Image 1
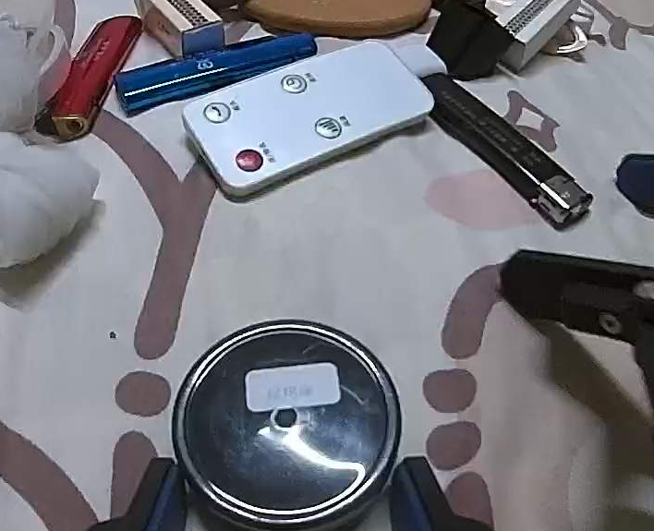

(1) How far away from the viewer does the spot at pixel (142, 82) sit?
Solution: 19.8 centimeters.
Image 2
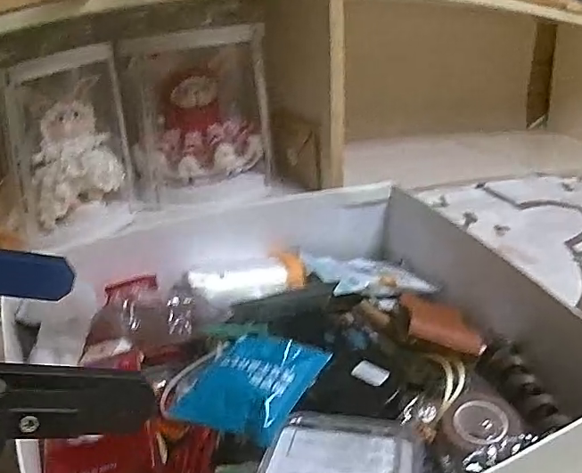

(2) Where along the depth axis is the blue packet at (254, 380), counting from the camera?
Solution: 26.9 centimeters.
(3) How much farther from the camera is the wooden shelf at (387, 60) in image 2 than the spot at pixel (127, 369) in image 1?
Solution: 77.9 centimeters.
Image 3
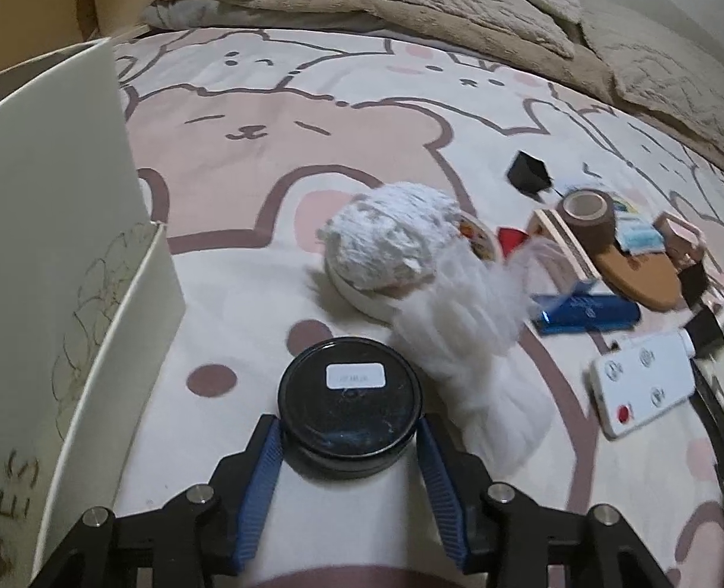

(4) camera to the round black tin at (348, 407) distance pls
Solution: 10.9 centimeters.
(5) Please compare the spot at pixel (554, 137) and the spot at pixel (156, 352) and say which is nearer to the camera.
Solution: The spot at pixel (156, 352).
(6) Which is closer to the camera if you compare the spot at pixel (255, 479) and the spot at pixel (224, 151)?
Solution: The spot at pixel (255, 479).
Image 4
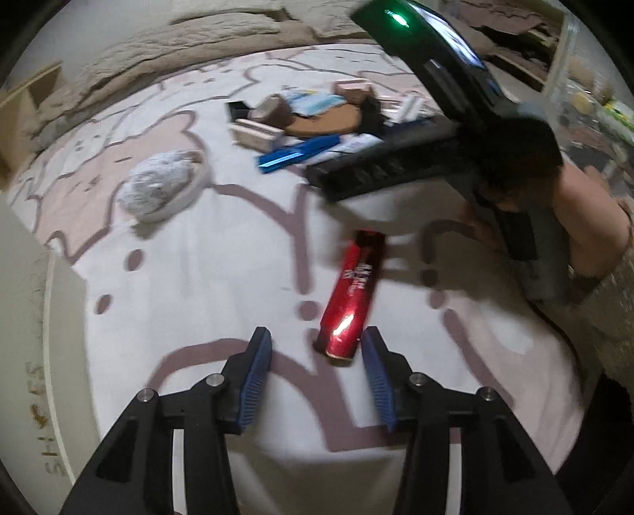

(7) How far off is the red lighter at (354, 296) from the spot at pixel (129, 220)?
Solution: 20.6 centimeters.
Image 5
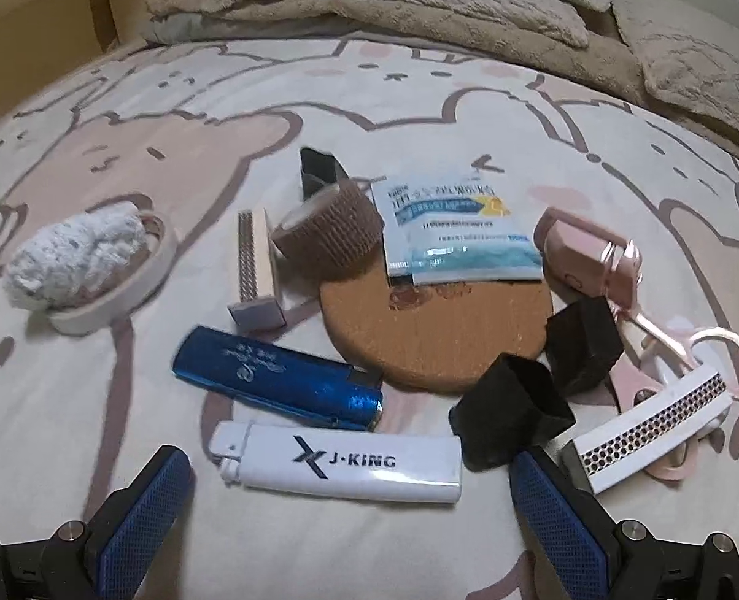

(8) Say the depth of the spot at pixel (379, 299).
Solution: 14.4 centimeters.
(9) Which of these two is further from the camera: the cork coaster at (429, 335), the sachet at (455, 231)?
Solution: The sachet.
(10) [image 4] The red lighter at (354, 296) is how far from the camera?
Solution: 12.8 centimeters.
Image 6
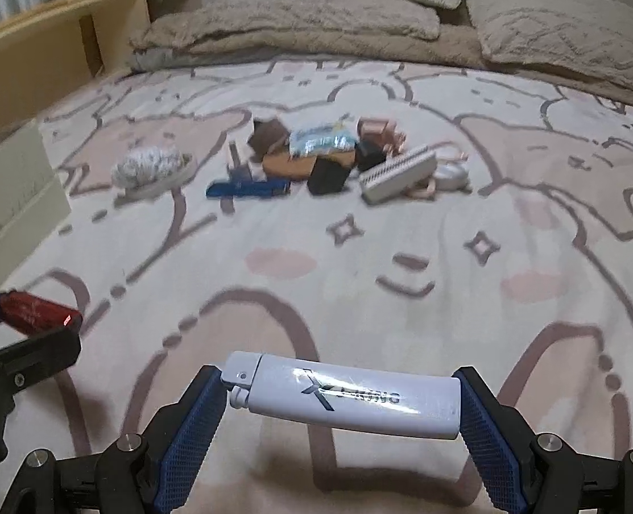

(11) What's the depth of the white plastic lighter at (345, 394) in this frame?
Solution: 10.3 centimeters.
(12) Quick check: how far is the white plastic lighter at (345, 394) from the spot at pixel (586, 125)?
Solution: 58.3 centimeters.
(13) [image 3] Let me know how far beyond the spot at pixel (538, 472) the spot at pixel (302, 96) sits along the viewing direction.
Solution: 20.0 centimeters.
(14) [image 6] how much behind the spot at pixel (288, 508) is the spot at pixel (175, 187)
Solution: 22.1 centimeters.
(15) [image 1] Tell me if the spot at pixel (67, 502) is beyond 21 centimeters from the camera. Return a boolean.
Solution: False
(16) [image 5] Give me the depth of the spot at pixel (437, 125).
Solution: 27.0 centimeters.
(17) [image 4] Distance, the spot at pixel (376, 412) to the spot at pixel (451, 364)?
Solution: 5.0 centimeters.
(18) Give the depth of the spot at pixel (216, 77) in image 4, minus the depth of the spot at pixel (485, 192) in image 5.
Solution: 15.8 centimeters.
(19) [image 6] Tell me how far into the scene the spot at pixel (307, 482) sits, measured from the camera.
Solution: 12.6 centimeters.
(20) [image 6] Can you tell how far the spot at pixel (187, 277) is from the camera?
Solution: 23.3 centimeters.
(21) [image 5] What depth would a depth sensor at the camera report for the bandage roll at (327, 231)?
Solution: 14.2 centimeters.
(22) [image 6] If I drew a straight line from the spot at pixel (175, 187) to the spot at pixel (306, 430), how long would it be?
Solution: 28.4 centimeters.
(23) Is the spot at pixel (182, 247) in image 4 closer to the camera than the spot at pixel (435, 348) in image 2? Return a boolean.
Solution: True
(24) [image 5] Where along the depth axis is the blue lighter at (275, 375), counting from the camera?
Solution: 12.3 centimeters.
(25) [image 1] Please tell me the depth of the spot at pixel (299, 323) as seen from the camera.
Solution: 12.7 centimeters.
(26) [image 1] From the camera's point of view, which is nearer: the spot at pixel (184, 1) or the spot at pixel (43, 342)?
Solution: The spot at pixel (43, 342).
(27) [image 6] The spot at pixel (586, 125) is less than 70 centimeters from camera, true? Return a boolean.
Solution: True
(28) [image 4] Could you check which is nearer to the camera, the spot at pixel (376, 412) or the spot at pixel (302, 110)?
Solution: The spot at pixel (376, 412).
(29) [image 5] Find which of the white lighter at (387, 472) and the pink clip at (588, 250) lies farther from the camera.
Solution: The pink clip.
